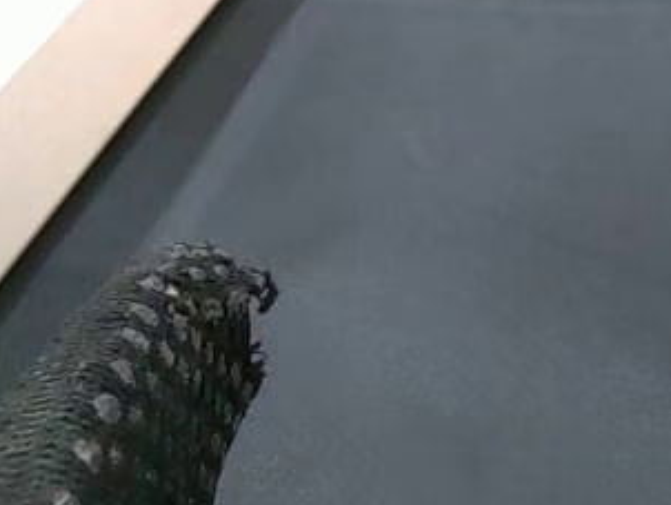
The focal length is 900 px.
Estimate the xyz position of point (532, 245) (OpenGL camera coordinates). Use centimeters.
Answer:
(5.2, 0.2, -23.1)

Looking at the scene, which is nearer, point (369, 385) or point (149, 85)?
point (369, 385)

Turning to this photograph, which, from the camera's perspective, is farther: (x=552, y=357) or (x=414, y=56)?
(x=414, y=56)

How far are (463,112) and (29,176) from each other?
12.2 cm

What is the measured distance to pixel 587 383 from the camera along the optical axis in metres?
0.203

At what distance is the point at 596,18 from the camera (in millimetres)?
285

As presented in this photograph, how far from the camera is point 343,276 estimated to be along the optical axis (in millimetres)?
238

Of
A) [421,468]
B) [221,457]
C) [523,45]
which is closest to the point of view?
[221,457]

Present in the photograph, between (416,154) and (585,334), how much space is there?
78 mm

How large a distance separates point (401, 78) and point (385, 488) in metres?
0.137

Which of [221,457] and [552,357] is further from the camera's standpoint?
[552,357]

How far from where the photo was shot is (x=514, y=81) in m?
0.273

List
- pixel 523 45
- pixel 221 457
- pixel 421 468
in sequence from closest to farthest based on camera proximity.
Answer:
pixel 221 457 < pixel 421 468 < pixel 523 45

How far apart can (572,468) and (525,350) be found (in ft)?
0.105

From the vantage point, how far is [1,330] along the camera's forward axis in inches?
9.70

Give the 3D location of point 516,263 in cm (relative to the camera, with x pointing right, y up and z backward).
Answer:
(4.7, -0.3, -22.9)

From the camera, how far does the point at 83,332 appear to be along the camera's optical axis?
0.257ft

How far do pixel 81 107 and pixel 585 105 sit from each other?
144 millimetres

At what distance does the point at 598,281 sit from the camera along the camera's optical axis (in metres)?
0.220

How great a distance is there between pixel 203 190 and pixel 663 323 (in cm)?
13.5

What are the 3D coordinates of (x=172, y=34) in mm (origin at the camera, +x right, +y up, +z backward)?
(-50, 68, -285)

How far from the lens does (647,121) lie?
0.825 ft

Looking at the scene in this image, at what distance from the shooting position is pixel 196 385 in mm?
85
